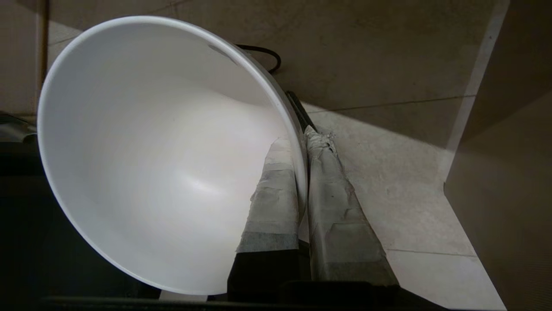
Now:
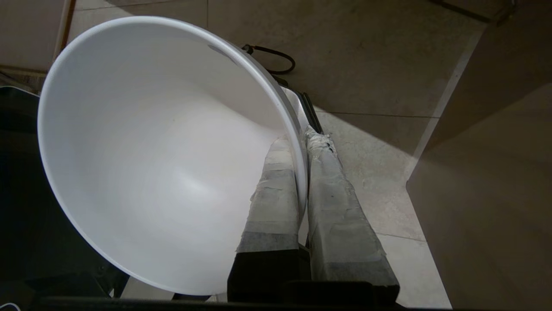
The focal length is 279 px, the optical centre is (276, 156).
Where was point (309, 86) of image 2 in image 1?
[303, 82]
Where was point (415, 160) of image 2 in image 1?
[450, 154]
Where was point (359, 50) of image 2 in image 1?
[356, 28]
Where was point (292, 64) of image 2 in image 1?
[278, 60]
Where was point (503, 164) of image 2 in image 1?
out of view
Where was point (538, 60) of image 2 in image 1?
out of view
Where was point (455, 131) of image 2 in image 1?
[507, 109]
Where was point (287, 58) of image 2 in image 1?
[272, 55]
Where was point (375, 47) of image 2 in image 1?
[376, 21]
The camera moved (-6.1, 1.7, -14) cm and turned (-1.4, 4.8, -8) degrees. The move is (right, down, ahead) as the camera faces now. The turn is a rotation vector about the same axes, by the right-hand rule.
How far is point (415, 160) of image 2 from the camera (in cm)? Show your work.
Same point in image 1: (450, 154)
Lens distortion: small
With the camera's turn undone = (450, 154) rotated by (1.4, -4.8, 8) degrees = (418, 169)
Parallax in y = 169 − 160 = 9 px, too small to triangulate
Depth ≈ 74.4 cm
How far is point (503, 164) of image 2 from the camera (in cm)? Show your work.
Same point in image 1: out of view, so can't triangulate
Depth ≈ 30.3 cm
